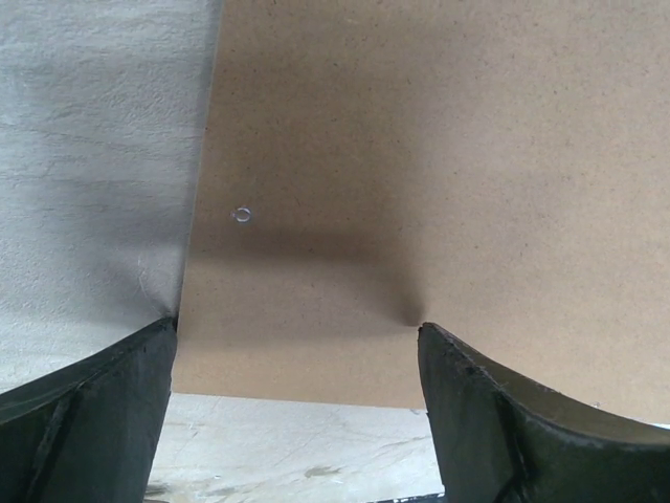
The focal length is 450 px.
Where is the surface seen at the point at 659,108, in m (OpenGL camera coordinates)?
(0.081, 0.036, -0.113)

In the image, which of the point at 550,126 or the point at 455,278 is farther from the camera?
the point at 455,278

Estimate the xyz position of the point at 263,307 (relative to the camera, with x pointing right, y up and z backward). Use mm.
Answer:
(-23, -18, -143)

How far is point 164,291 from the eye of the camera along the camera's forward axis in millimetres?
133

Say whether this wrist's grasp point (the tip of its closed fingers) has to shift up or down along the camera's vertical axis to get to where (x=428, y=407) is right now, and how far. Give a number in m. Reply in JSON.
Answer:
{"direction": "down", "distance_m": 0.020}

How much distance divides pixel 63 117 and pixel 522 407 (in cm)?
10.6

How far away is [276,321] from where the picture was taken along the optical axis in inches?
5.86

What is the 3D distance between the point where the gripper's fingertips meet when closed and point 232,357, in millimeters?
31

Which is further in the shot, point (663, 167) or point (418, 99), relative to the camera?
point (663, 167)

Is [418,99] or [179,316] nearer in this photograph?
[418,99]

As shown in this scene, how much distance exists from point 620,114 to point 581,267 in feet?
0.173

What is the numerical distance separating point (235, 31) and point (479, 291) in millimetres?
107

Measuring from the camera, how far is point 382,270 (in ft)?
0.449

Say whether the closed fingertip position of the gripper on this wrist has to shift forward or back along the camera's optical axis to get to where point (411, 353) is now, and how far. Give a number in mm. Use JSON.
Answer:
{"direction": "forward", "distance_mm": 22}

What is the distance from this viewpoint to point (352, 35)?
91 millimetres

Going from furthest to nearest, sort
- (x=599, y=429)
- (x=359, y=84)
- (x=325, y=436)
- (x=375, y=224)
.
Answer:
1. (x=325, y=436)
2. (x=375, y=224)
3. (x=359, y=84)
4. (x=599, y=429)

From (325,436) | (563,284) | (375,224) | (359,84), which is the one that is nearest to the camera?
(359,84)

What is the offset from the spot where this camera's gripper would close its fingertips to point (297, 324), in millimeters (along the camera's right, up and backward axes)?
(-1, 1, -4)

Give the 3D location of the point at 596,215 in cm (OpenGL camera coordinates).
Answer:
(7.6, 1.1, -13.3)

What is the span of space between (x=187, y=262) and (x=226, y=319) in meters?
0.027

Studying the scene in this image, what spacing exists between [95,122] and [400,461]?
0.852 ft

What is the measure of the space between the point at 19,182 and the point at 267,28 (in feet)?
0.216

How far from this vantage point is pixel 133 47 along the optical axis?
0.281 ft

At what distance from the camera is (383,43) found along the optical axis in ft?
0.304

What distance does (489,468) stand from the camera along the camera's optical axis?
0.289 feet

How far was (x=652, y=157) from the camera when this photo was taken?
4.83 inches

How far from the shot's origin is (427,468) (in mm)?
298
